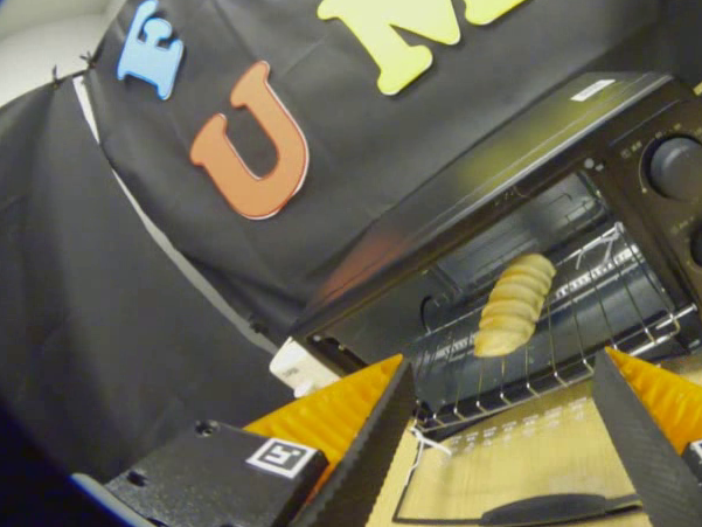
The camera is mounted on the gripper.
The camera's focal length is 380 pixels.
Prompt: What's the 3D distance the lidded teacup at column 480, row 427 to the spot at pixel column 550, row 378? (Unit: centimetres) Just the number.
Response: not in this picture

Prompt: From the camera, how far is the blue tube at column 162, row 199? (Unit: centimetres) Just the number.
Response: no blue tube visible

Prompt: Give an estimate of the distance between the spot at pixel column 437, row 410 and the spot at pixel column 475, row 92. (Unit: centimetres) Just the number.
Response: 53

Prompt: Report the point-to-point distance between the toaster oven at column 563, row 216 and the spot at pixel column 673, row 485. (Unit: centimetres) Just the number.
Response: 37

